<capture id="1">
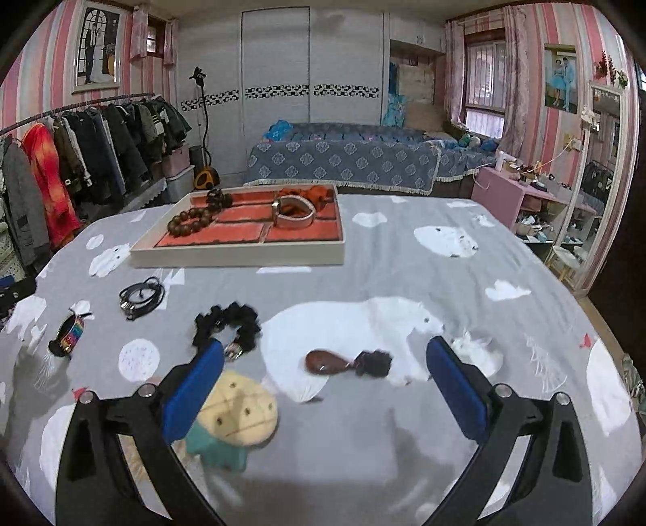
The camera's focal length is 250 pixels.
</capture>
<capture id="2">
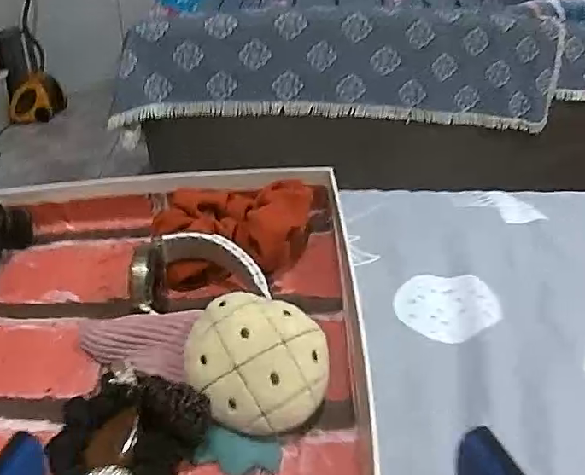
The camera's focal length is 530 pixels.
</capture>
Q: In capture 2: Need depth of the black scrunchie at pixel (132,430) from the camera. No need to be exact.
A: ~19 centimeters
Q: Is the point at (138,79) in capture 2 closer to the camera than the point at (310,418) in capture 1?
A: no
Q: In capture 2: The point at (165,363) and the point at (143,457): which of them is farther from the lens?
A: the point at (165,363)
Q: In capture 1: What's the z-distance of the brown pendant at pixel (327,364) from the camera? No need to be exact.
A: ~20 centimeters
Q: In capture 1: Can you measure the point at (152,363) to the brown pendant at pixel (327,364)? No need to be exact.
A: ~18 centimeters
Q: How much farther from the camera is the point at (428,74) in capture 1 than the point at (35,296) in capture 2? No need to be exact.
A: 235 centimeters
